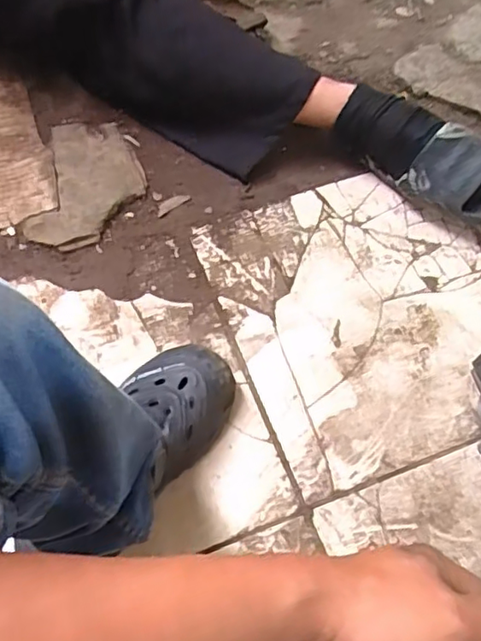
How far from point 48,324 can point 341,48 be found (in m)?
0.850

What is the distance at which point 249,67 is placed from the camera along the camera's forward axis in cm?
79.2

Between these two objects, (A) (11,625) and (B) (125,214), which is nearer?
(A) (11,625)

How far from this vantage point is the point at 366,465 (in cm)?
68.5

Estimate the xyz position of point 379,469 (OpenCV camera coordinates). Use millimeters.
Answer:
(153, 164, 683)

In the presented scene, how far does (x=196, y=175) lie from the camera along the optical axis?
0.864 metres

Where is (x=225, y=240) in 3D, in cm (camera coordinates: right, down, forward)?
(-2.1, -11.0, 82.3)

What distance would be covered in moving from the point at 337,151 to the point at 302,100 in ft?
0.292

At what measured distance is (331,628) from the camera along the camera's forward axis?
0.287m

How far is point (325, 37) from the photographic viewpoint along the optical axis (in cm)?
99.4

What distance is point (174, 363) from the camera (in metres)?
0.671

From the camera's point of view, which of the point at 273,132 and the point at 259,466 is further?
the point at 273,132

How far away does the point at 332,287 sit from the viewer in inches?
31.05

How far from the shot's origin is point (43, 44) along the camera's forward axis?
0.818m

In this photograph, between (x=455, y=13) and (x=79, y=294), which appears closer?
(x=79, y=294)

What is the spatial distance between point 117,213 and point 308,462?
1.363 ft

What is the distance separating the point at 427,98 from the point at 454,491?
1.940 feet

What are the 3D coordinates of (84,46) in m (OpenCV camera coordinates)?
(-0.216, -0.379, 0.803)

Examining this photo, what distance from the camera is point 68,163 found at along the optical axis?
2.744ft

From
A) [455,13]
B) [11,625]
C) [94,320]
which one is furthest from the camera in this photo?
[455,13]

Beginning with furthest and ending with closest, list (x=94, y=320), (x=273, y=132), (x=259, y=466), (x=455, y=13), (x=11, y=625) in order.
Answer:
(x=455, y=13) > (x=273, y=132) > (x=94, y=320) > (x=259, y=466) > (x=11, y=625)

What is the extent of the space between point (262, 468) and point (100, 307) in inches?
11.10

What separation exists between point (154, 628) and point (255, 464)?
1.397 feet
